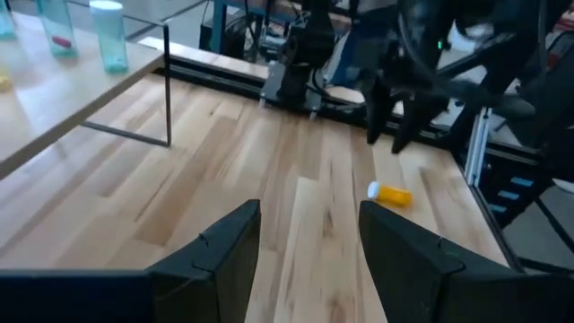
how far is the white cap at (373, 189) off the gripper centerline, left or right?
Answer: 11.6 cm right
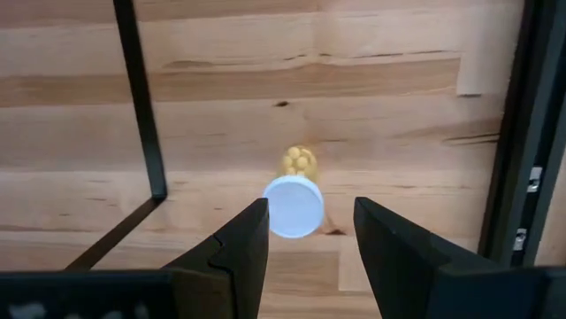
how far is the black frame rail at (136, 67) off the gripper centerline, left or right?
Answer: 10.1 cm left
